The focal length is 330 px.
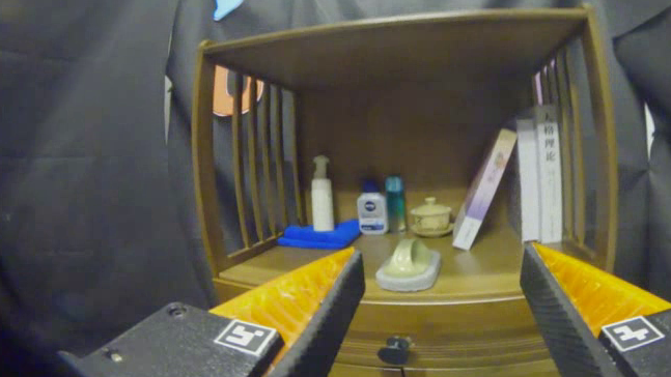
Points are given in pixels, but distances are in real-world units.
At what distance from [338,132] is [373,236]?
27.1 cm

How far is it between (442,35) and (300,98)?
44.0 cm

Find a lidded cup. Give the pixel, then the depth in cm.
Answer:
(429, 216), 62.4 cm

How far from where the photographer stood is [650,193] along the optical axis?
0.688 metres

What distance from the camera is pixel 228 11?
1.162 m

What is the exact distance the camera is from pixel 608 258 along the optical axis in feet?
0.958

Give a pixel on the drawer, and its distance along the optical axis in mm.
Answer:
(434, 322), 373 mm

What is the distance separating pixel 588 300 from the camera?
8.5 centimetres

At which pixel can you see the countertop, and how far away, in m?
(485, 270), 0.430 m

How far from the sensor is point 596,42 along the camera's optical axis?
0.848 feet

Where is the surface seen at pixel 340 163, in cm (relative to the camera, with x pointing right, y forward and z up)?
(1.2, 74.8, 6.4)

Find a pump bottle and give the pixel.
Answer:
(322, 194)

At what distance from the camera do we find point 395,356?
363mm

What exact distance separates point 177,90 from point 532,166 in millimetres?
1296

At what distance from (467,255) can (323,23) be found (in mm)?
1027

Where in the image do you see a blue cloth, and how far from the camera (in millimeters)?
[317,237], 639 millimeters

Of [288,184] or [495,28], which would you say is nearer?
[495,28]

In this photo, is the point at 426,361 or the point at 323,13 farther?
the point at 323,13

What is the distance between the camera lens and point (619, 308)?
7.2 cm

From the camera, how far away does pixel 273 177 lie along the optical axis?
27.50 inches

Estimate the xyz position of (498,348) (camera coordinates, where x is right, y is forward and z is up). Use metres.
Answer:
(0.180, 0.351, -0.255)

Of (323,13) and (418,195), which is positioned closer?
(418,195)
